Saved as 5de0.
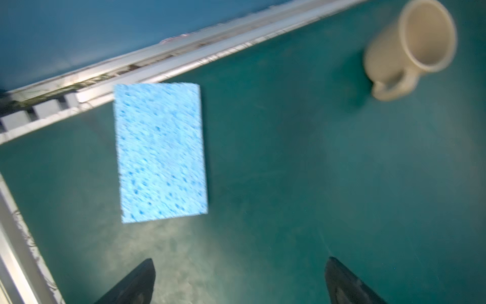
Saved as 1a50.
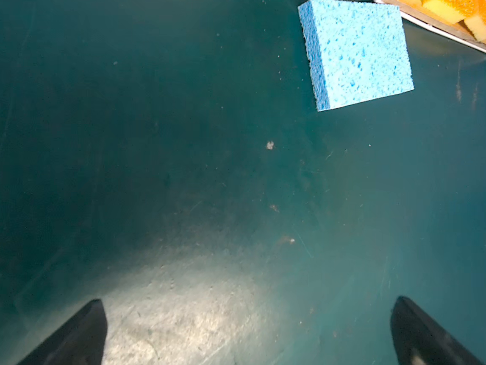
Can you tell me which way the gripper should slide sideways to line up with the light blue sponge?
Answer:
right
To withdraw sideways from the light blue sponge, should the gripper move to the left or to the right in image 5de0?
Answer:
right
